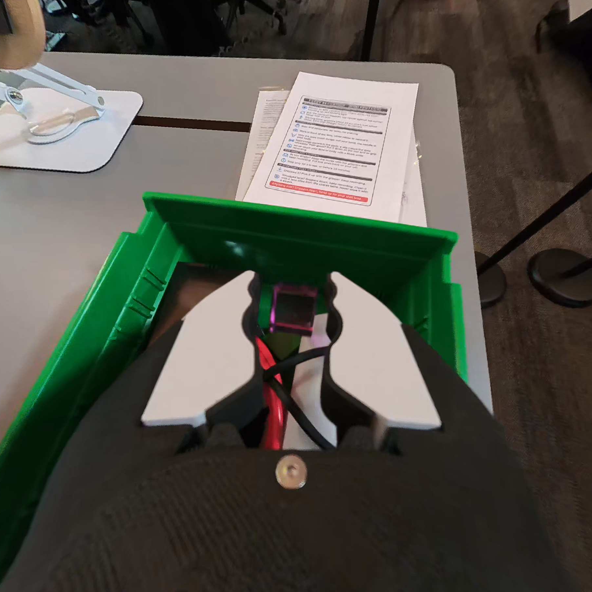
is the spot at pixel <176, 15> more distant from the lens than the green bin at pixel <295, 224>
Yes
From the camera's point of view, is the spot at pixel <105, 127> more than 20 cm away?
Yes
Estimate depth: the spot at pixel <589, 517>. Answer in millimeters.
746
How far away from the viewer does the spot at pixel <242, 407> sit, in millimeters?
72
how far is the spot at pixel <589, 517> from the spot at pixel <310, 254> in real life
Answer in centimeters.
115.4
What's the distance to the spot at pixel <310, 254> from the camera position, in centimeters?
20.6
